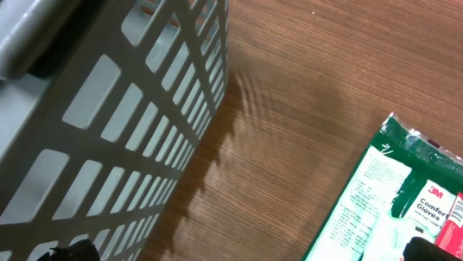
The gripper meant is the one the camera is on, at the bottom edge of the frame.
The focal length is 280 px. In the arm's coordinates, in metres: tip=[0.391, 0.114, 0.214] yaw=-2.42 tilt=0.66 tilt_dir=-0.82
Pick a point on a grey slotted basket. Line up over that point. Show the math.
Grey slotted basket: at (141, 79)
Spot straight below the gripper: (261, 227)
Error right in the picture ≈ -0.062 m
Error up in the picture ≈ 0.081 m
Picture right, in the arm's axes = (cos(yaw), sin(yaw)) = (cos(-2.42), sin(-2.42)) = (-0.751, -0.661)
Picture up, in the arm's axes = (-sin(yaw), cos(yaw)) = (0.661, -0.751)
Move = error right · picture right + error up · picture up = -0.062 · (-0.751, -0.661) + 0.081 · (0.661, -0.751) = (0.100, -0.020) m
Target = tip + move = (0.391, 0.114) + (0.100, -0.020) = (0.491, 0.094) m
Length of the move = √(0.100² + (-0.020)²) = 0.102 m
Lined up already (within 0.02 m)? 0.102 ≥ 0.02, so no
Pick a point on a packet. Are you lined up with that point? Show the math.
Packet: at (409, 177)
Spot straight below the gripper: (261, 227)
Error right in the picture ≈ 0.168 m
Error up in the picture ≈ 0.056 m
Picture right, in the arm's axes = (cos(yaw), sin(yaw)) = (cos(-2.42), sin(-2.42)) = (-0.751, -0.661)
Picture up, in the arm's axes = (-sin(yaw), cos(yaw)) = (0.661, -0.751)
Move = error right · picture right + error up · picture up = 0.168 · (-0.751, -0.661) + 0.056 · (0.661, -0.751) = (-0.089, -0.153) m
Target = tip + move = (0.391, 0.114) + (-0.089, -0.153) = (0.302, -0.039) m
Length of the move = √((-0.089)² + (-0.153)²) = 0.177 m
Lined up (within 0.02 m)? 0.177 ≥ 0.02, so no
